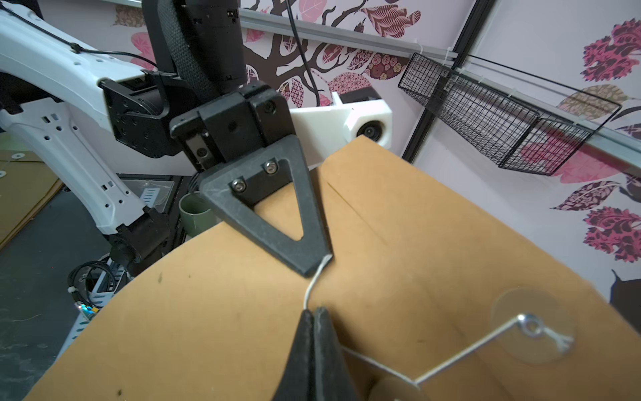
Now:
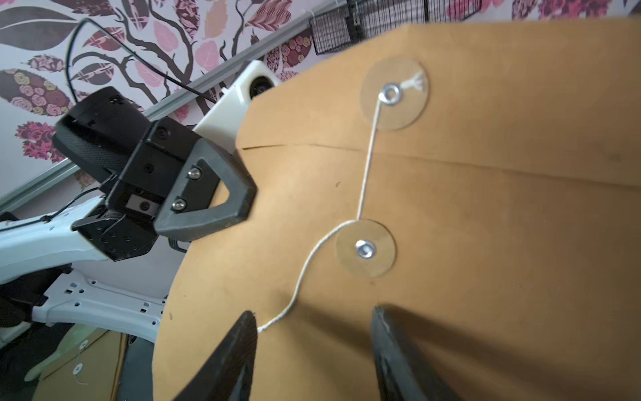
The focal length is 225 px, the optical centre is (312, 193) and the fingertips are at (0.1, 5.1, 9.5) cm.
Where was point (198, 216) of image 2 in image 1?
[256, 223]
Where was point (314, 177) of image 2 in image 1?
[403, 314]
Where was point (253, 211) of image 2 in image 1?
[319, 277]
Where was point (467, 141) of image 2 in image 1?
out of view
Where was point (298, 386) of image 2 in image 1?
out of view
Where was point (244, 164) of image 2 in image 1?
[323, 204]
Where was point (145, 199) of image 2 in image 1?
[205, 146]
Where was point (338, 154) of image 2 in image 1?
[437, 315]
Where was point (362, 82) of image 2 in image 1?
[512, 290]
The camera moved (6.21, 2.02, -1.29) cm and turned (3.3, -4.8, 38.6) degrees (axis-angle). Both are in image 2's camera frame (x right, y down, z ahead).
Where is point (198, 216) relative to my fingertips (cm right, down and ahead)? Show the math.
Match in image 1: (256, 223)
Lens distortion: small
Without the rotation = (256, 223) rotated by (-3.3, 4.8, -38.6) degrees = (309, 257)
Parallax in x = 309 - 198 = 111 px
Pixels from centre = 309 - 312 = -3 px
Depth = (focal length · move right - pixels from centre · move ahead) / parallax = (225 · 6.21 - (-3) · (-1.29)) / 111 = (1397.25 - 3.87) / 111 = 1393.38 / 111 = 12.6 cm
Right of the camera = (x - centre x) · depth / focal length = (198 - 312) · 12.6 / 225 = -6.4 cm
Down from the camera = (y - centre y) · depth / focal length = (216 - 193) · 12.6 / 225 = 1.3 cm
From the fingertips = (right, down, depth) - fingertips = (-6.4, 1.3, 12.6) - (0.1, 5.1, 9.5) = (-6.5, -3.8, 3.1) cm
Is that point where the fingertips would close? no
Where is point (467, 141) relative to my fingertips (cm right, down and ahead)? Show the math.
Match in image 1: out of view, so can't triangulate
Depth ≈ 7.6 cm
Right of the camera ≈ 5.3 cm
Down from the camera ≈ -1.6 cm
From the fingertips = (right, down, depth) - fingertips = (5.3, -1.6, 7.6) - (0.1, 5.1, 9.5) = (5.2, -6.7, -1.9) cm
Is that point where the fingertips would close? no
